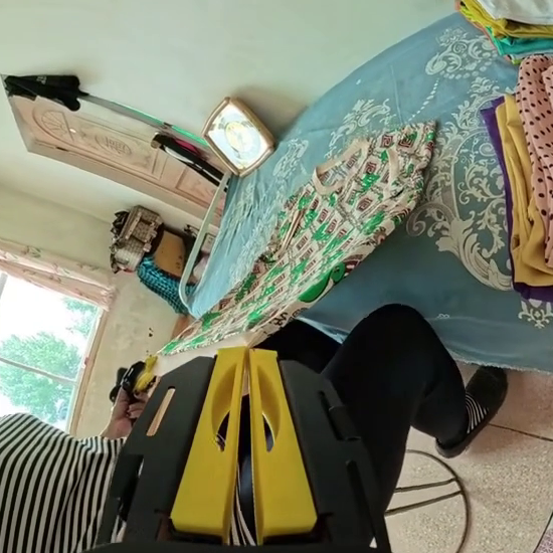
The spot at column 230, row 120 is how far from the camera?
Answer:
About 1.51 m
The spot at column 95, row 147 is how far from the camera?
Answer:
About 2.13 m
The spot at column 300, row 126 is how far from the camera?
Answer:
About 1.33 m
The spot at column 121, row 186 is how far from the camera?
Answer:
About 2.60 m
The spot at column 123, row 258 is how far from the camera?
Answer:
About 2.91 m
